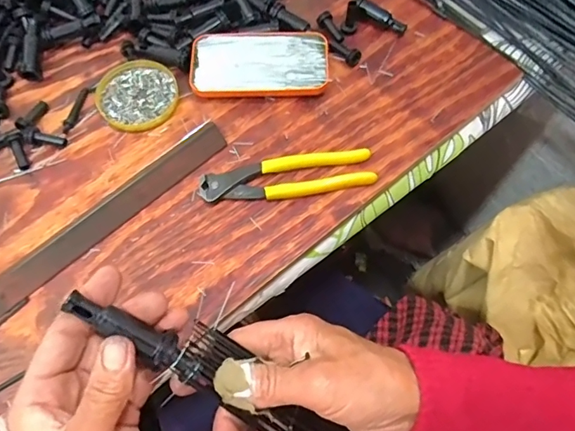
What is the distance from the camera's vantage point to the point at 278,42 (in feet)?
1.676

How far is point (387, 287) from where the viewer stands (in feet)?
3.896

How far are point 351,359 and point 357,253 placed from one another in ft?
3.118

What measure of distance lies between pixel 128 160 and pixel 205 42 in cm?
15.6

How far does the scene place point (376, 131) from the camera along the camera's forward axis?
483mm

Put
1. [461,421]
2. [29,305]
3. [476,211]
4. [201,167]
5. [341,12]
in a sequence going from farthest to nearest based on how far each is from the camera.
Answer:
[476,211], [341,12], [201,167], [29,305], [461,421]

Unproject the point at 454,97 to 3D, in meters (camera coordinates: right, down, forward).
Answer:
(0.177, -0.126, 0.503)

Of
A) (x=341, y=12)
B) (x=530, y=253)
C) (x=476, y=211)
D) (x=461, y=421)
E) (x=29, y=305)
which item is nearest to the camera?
(x=461, y=421)

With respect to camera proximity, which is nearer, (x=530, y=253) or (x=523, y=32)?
(x=523, y=32)

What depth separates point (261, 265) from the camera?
0.425 m

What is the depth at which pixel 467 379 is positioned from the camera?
0.901ft

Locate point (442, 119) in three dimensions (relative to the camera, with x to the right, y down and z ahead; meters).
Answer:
(0.161, -0.100, 0.490)

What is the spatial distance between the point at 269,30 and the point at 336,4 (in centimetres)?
9.9

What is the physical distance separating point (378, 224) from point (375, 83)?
776mm

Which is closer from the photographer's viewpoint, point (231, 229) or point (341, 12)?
point (231, 229)

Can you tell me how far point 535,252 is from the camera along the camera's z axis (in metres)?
0.680

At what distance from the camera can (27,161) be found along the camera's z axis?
0.474 meters

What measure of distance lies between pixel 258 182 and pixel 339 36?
0.669 feet

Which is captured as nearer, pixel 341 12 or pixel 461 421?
pixel 461 421

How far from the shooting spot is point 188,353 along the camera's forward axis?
0.930ft

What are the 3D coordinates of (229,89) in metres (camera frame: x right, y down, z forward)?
(-0.062, -0.135, 0.508)

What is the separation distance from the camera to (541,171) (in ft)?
2.948

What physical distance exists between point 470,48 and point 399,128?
5.26 inches
